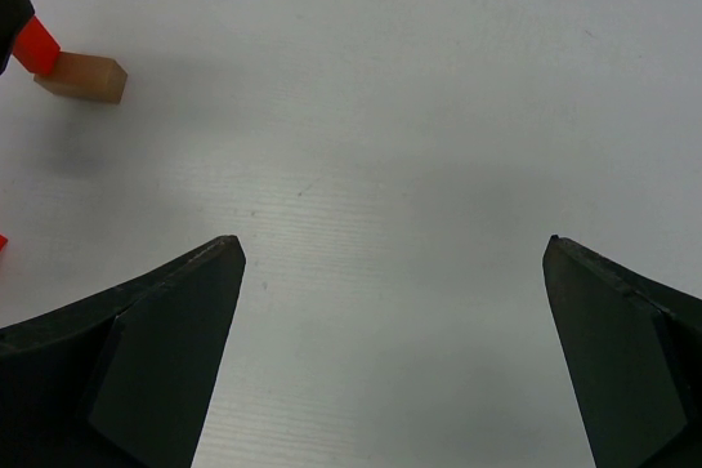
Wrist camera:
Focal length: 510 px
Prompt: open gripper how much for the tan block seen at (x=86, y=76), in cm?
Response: Best guess: 2.9 cm.

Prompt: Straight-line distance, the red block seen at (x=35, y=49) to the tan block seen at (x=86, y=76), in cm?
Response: It's about 3.3 cm.

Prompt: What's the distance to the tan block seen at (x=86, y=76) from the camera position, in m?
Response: Roughly 0.347 m from the viewpoint.

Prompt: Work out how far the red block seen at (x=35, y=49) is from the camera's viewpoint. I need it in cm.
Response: I'd say 32.3 cm.

